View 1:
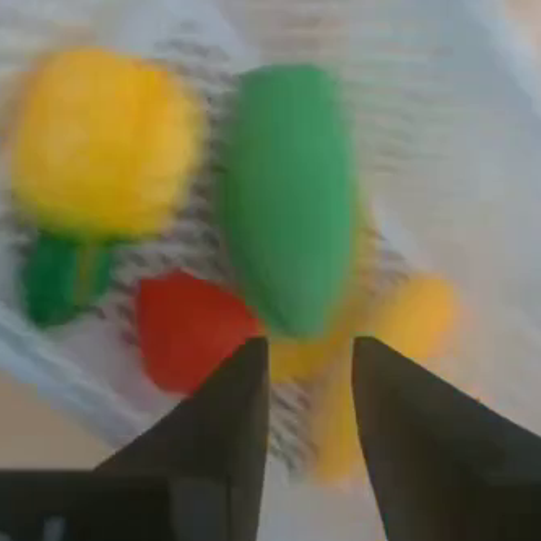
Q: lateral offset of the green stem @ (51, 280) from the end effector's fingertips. Left: 7.2cm
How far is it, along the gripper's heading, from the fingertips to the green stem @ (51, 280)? 4.1cm
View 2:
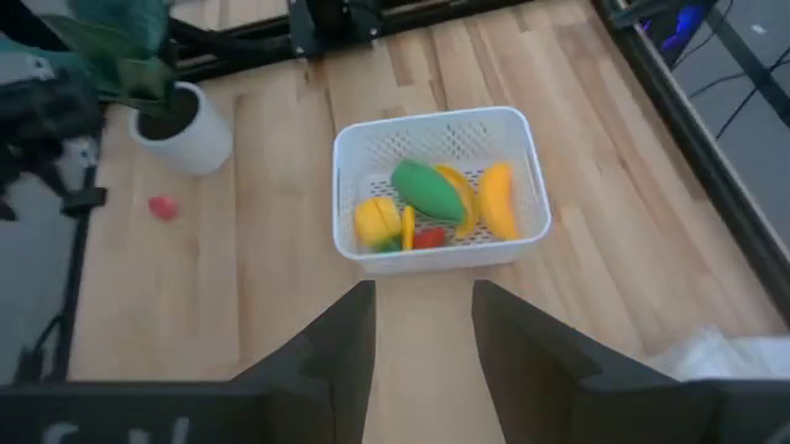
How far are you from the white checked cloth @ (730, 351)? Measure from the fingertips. 36.4cm
